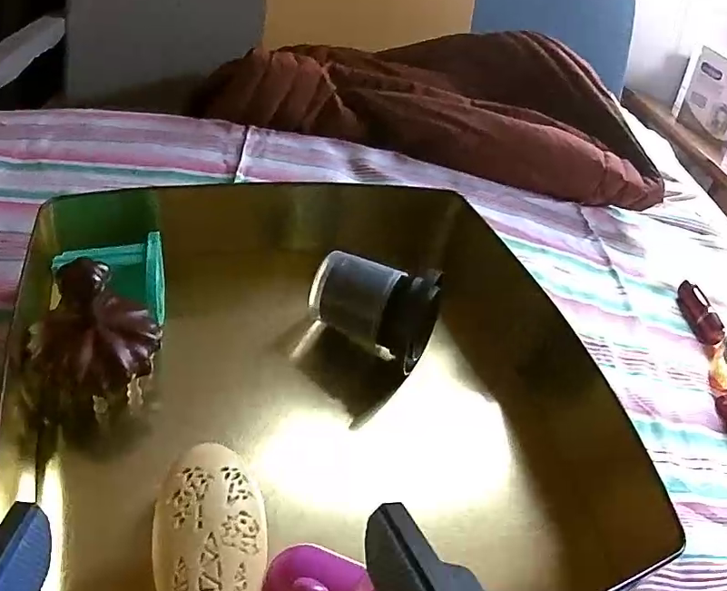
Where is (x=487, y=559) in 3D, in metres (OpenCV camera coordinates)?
(0.064, 0.119, 0.237)

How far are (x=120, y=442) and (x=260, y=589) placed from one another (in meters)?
0.105

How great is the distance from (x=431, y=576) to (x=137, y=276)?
229mm

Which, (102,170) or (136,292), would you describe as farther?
(102,170)

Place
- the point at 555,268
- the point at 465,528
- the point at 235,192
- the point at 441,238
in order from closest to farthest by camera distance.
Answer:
the point at 465,528, the point at 235,192, the point at 441,238, the point at 555,268

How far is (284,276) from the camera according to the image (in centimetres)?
35.3

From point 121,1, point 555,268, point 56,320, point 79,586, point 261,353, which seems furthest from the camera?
point 121,1

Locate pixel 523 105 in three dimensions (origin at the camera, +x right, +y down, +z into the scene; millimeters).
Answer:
(213, -238, 663)

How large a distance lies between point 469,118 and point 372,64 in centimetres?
21.7

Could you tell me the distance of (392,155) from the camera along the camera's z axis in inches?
21.11

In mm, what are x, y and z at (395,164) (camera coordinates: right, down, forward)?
(34, -123, 524)

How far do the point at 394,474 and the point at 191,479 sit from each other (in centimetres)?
10.8

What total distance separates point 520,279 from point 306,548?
205 mm

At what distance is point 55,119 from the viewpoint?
472 millimetres

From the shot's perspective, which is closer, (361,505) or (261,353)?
(361,505)

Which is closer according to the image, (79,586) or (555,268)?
(79,586)

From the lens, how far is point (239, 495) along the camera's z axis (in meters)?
0.190

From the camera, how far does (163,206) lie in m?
0.318

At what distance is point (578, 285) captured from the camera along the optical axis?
17.94 inches

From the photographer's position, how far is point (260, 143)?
493 mm

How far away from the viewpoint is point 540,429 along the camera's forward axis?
30.5 centimetres

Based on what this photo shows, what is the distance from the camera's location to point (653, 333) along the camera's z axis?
0.442 meters

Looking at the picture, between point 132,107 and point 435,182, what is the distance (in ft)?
2.360
